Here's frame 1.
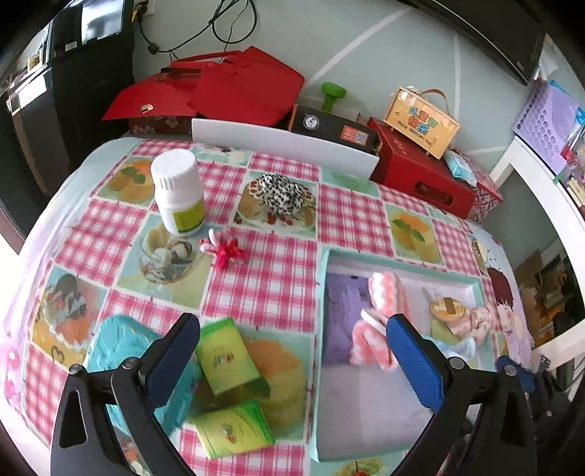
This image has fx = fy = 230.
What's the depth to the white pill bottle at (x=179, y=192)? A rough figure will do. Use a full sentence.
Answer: The z-distance from the camera to the white pill bottle at (x=179, y=192) is 8 inches.
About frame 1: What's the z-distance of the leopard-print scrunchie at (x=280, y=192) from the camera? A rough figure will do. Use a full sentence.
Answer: From where the picture was taken, the leopard-print scrunchie at (x=280, y=192) is about 11 inches away.
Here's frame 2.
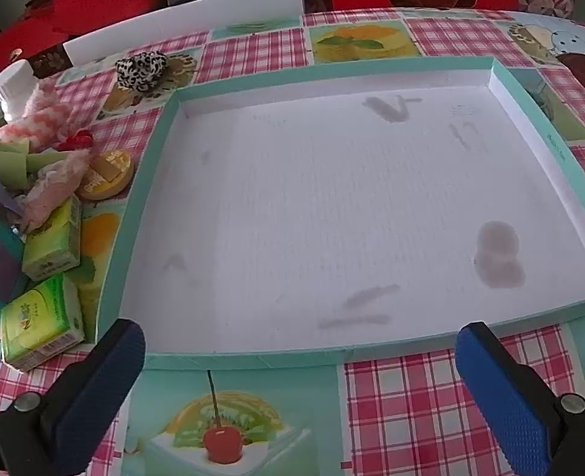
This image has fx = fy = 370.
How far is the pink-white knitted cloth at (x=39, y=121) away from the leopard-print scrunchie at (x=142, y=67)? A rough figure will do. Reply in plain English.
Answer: Straight-line distance, the pink-white knitted cloth at (x=39, y=121) to the leopard-print scrunchie at (x=142, y=67): 5 inches.
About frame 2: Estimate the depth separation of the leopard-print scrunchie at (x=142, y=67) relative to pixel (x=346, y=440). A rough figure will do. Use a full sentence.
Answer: Subtracting the depth of pixel (x=346, y=440) from that of the leopard-print scrunchie at (x=142, y=67) gives 7 inches.
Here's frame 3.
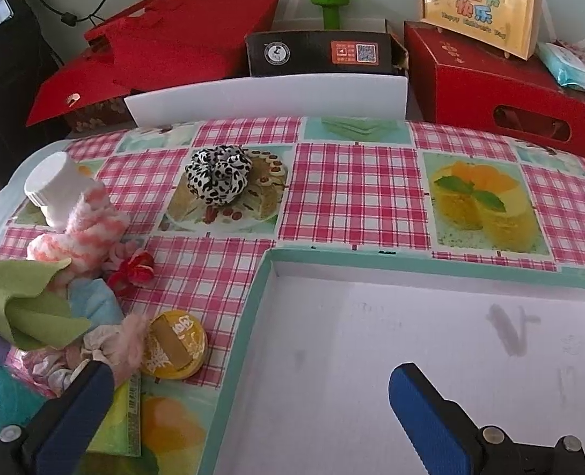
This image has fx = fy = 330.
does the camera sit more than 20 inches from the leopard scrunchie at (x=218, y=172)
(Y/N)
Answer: N
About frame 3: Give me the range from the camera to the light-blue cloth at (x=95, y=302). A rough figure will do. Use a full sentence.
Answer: The distance between the lens and the light-blue cloth at (x=95, y=302) is 8 inches.
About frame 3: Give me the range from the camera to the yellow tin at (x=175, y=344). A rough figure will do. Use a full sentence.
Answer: The distance from the camera to the yellow tin at (x=175, y=344) is 8 inches.
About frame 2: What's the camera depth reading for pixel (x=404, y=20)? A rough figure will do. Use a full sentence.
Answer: The estimated depth of pixel (x=404, y=20) from the camera is 15 inches.
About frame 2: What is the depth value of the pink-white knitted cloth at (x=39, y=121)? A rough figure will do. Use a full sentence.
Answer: The distance between the lens and the pink-white knitted cloth at (x=39, y=121) is 11 inches.
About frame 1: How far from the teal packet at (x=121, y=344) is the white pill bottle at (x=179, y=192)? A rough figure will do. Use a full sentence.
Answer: The segment joining the white pill bottle at (x=179, y=192) and the teal packet at (x=121, y=344) has a length of 6 inches.
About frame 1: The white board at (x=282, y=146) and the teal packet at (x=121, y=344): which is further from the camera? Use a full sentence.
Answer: Looking at the white board at (x=282, y=146) and the teal packet at (x=121, y=344), the one further back is the white board.
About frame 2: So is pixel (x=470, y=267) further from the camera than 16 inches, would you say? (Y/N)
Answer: N
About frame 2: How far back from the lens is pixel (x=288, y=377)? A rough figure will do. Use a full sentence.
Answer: The distance from the camera to pixel (x=288, y=377) is 7 inches.
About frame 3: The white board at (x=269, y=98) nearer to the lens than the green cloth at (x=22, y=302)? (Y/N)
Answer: N
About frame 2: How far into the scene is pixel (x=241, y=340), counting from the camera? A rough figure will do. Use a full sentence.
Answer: The camera sees pixel (x=241, y=340) at a depth of 7 inches.
